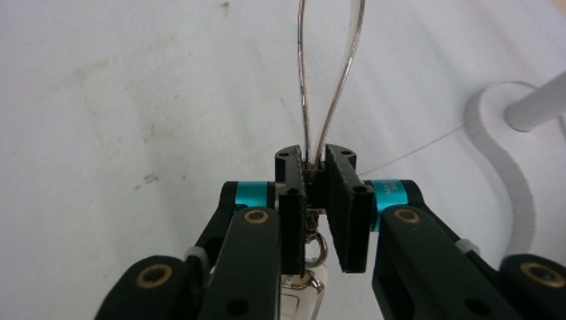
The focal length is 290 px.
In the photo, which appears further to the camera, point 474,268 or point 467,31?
point 467,31

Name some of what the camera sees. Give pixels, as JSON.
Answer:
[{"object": "metal ring", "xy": [317, 248]}]

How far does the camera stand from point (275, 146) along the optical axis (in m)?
0.19

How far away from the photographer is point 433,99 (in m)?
0.21

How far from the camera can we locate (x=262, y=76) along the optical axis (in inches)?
8.25

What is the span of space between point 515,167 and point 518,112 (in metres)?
0.04

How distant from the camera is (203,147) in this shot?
19.2cm

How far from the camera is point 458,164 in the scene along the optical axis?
194 millimetres

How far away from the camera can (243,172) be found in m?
0.19

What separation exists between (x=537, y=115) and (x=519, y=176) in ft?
0.13

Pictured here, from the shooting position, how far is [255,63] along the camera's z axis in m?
0.21

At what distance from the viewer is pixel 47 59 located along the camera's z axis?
209 mm

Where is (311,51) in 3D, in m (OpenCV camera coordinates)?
(0.022, -0.081, 0.218)

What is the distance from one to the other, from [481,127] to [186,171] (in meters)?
0.20

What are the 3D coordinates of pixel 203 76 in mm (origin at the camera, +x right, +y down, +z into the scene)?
(-57, -60, 208)

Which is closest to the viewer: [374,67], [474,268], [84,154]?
[474,268]

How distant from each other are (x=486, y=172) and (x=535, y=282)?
168 millimetres

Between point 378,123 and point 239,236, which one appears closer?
point 239,236
